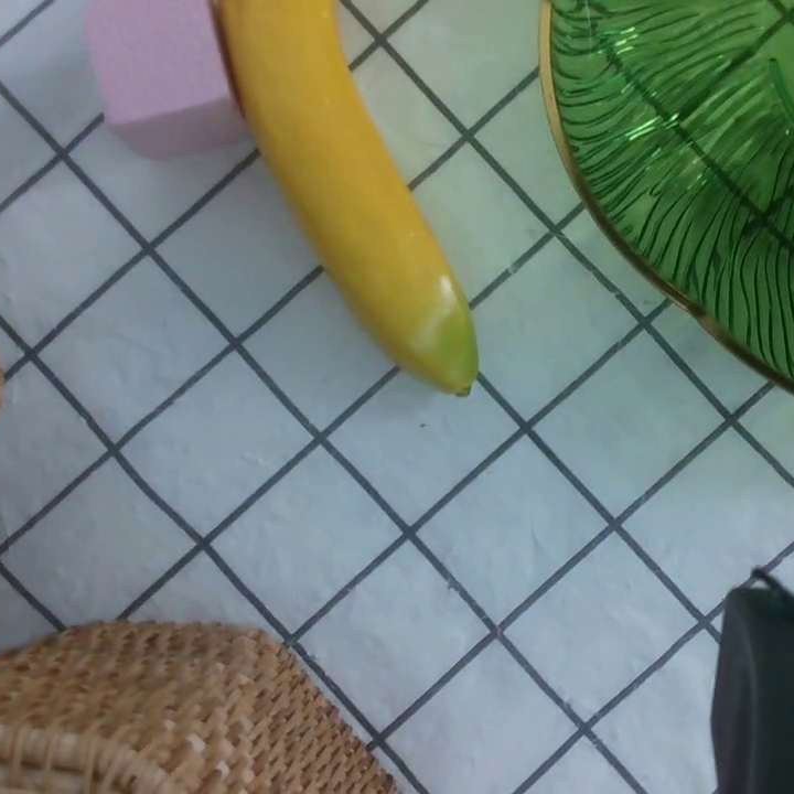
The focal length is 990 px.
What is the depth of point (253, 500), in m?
0.310
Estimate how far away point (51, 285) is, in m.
0.316
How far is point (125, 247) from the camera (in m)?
0.316
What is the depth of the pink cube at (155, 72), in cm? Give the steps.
Actual size ≈ 3.7 cm
Edge pixels: (98, 88), (223, 55)
Size in pixels = √((223 − 98)² + (88 − 55)²) = 129 px
Depth = focal length × actual size ÷ size in pixels = 990 × 3.7 ÷ 129 = 28.4 cm
